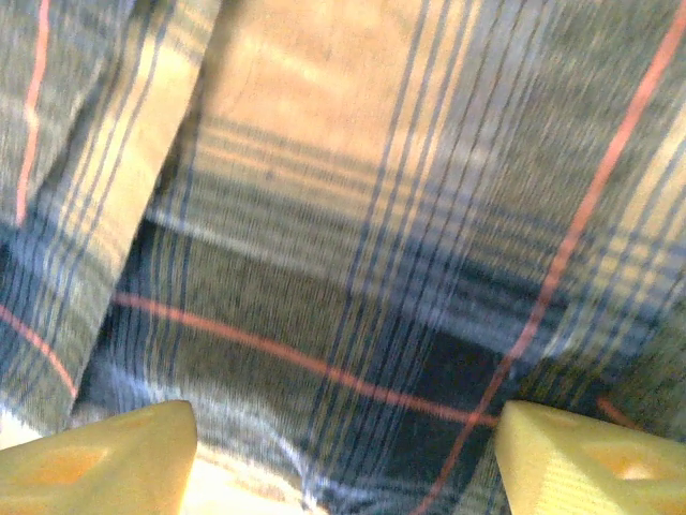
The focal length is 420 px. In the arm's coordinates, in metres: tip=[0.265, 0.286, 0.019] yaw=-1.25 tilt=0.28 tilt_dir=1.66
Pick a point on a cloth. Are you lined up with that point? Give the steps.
Cloth: at (346, 225)
Spot straight below the gripper: (352, 404)
Error right in the image: about -0.002 m
Error up in the image: about 0.043 m
Image right, in the arm's axes = (cos(yaw), sin(yaw)) = (cos(-1.25), sin(-1.25)) = (0.315, -0.949)
Image up, in the arm's axes = (-sin(yaw), cos(yaw)) = (0.949, 0.315)
Move = error right * image right + error up * image up = -0.002 * (0.315, -0.949) + 0.043 * (0.949, 0.315) = (0.040, 0.015) m
New position = tip + move = (0.265, 0.286) + (0.040, 0.015) = (0.305, 0.301) m
Length of the move = sqrt(0.040^2 + 0.015^2) = 0.043 m
Lined up (within 0.02 m)? 0.043 >= 0.02, so no
